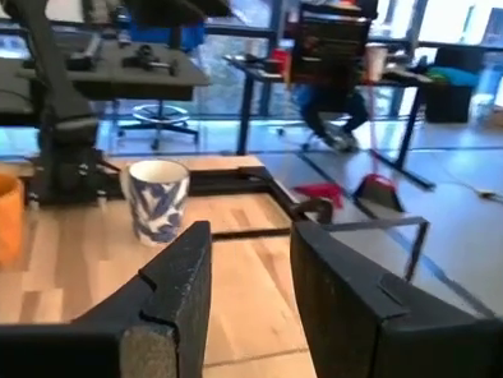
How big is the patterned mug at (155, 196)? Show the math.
Actual size ≈ 12.5 cm
Opposite edges: (155, 160), (155, 245)
Size in pixels = 245 - 160 = 85 px
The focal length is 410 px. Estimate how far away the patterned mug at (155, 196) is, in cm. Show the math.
Distance from the camera = focal length * actual size / size in pixels = 410 * 12.5 / 85 = 60.3 cm
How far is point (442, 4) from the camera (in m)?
3.725
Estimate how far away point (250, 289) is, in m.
0.533
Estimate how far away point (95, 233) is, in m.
0.619
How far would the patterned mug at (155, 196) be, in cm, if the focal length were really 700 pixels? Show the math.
Distance from the camera = focal length * actual size / size in pixels = 700 * 12.5 / 85 = 102.9 cm
